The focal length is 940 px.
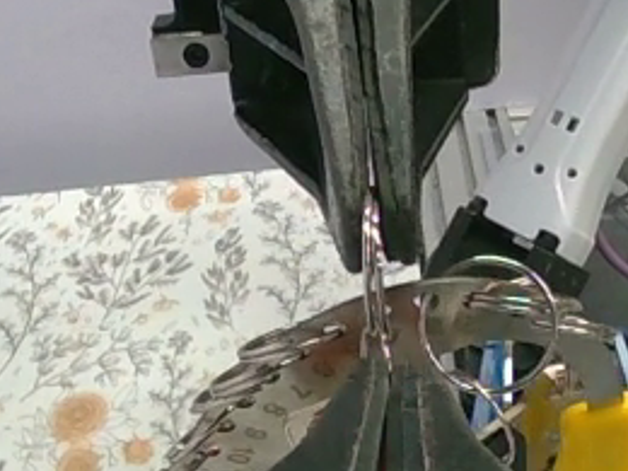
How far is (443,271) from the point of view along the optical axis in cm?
52.2

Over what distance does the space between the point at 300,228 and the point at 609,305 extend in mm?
250

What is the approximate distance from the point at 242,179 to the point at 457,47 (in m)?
0.615

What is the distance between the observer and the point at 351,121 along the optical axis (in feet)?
0.486

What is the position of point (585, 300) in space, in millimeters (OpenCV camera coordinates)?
(197, 47, 666)

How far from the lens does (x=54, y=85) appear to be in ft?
2.697

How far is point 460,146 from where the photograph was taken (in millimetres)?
814

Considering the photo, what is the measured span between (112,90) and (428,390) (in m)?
0.739

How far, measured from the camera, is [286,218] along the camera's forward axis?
2.525 feet

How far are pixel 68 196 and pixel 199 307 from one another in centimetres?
19.0

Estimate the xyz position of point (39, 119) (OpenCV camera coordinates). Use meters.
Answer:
(-0.236, -0.100, 0.845)

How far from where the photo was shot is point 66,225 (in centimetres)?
79.8

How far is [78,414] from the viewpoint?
650 mm

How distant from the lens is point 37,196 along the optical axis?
83.1cm

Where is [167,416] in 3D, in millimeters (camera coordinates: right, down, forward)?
(-97, 122, 638)

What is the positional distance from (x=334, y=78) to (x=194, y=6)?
3.05 inches

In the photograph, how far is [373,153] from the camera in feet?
0.487

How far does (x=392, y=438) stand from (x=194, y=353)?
1.902 ft
